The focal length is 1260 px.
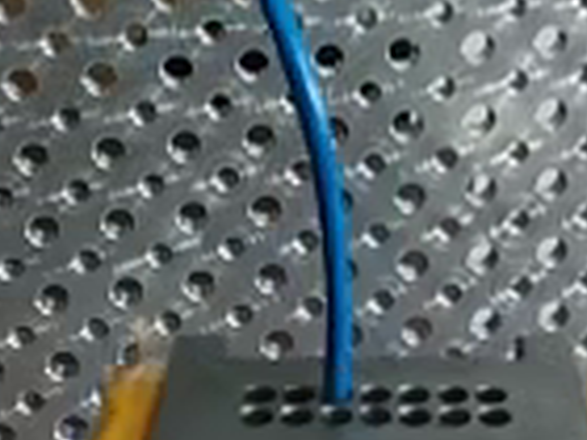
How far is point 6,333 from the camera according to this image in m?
0.350

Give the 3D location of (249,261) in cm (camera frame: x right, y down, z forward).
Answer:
(-1.2, 1.2, 34.9)

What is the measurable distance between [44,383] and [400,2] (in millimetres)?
144

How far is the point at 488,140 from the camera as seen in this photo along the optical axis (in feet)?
1.123

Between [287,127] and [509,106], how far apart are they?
61mm

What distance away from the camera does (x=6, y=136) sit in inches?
13.13

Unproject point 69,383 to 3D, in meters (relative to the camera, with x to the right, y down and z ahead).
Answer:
(-0.063, 0.046, 0.356)

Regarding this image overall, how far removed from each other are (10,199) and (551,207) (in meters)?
0.148

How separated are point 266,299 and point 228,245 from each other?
19mm

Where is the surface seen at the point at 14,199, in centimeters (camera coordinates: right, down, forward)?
(-7.4, -0.6, 33.9)

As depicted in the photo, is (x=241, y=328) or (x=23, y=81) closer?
(x=23, y=81)

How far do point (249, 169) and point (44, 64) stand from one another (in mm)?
60

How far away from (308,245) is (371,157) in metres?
0.030

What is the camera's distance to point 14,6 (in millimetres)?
325

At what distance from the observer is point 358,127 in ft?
1.112

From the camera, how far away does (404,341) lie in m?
0.360

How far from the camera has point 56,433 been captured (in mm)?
361

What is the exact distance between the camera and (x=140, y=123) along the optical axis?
335 millimetres

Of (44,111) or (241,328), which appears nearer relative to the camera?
(44,111)

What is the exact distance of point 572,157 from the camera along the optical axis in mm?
345
